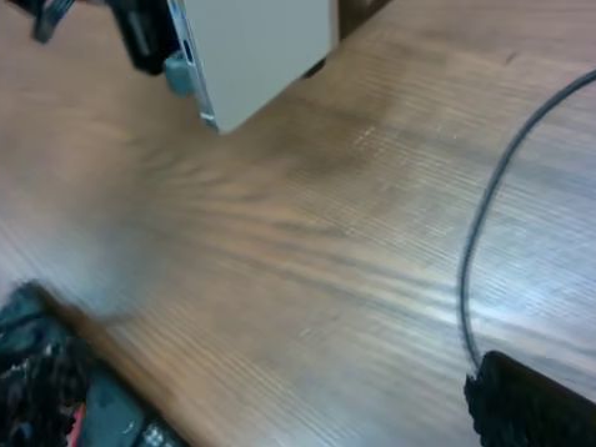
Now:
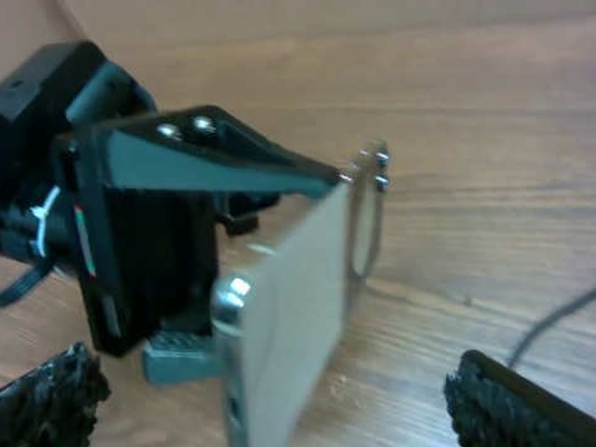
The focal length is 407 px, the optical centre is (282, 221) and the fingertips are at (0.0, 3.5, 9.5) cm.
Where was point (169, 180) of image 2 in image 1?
out of view
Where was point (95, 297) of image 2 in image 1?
[123, 16]
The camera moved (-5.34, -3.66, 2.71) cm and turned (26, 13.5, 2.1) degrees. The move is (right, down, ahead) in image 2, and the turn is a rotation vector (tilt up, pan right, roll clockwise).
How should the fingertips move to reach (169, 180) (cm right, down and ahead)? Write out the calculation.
Same point in image 1: out of view, so can't triangulate
Depth by eye ≈ 13.5 cm
Right of the camera = (x - centre x) * depth / focal length = (169 - 282) * 13.5 / 407 = -3.7 cm
Down from the camera = (y - centre y) * depth / focal length = (180 - 221) * 13.5 / 407 = -1.4 cm
From the fingertips = (right, down, depth) - fingertips = (-3.7, -1.4, 13.5) - (0.0, 3.5, 9.5) = (-3.7, -4.9, 4.0) cm
Would the fingertips close on that exact spot? no
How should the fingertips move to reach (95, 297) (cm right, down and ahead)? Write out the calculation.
Same point in image 1: (123, 16)
Lens distortion: small
Without the rotation = (123, 16) rotated by (-26, -13.5, -2.1) degrees = (20, 212)
Disparity in y = 212 - 297 = -85 px
Pixels from centre = 212 - 221 = -9 px
Depth = (focal length * move down - pixels from centre * move ahead) / disparity = (407 * (-3.66) - (-9) * 2.71) / (-85) = (-1489.62 - (-24.39)) / (-85) = -1465.23 / (-85) = 17.2 cm
Right of the camera = (x - centre x) * depth / focal length = (95 - 282) * 17.2 / 407 = -7.9 cm
Down from the camera = (y - centre y) * depth / focal length = (297 - 221) * 17.2 / 407 = 3.2 cm
From the fingertips = (right, down, depth) - fingertips = (-7.9, 3.2, 17.2) - (0.0, 3.5, 9.5) = (-7.9, -0.3, 7.7) cm
Would the fingertips close on that exact spot? no
